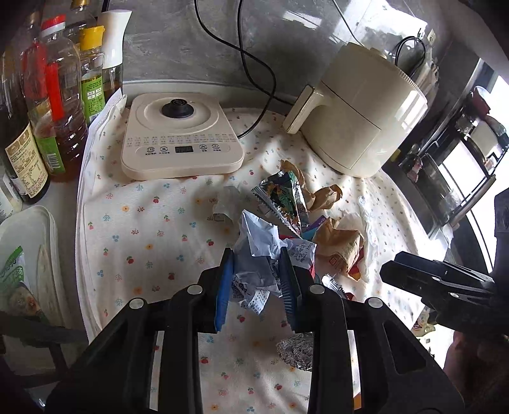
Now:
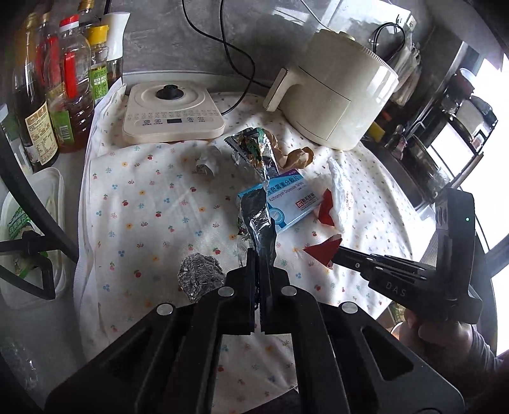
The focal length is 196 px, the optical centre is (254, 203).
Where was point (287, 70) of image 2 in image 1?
[313, 88]
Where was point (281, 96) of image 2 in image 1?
[305, 117]
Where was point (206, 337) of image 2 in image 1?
on the gripper
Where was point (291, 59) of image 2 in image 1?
[312, 72]
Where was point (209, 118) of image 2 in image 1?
[225, 146]
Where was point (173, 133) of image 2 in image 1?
[183, 168]
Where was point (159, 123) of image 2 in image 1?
[166, 153]
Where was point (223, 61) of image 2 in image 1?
[238, 71]
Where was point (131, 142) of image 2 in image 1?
[132, 177]
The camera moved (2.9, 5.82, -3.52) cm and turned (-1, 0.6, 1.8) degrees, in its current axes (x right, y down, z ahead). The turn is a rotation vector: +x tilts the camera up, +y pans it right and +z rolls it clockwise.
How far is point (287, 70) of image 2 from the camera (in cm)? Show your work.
Same point in image 1: (313, 88)
Lens distortion: too large to triangulate
Depth by eye: about 32.7 cm
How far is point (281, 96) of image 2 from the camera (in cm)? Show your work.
Same point in image 1: (305, 117)
Lens distortion: too large to triangulate
Depth by eye: about 37.8 cm
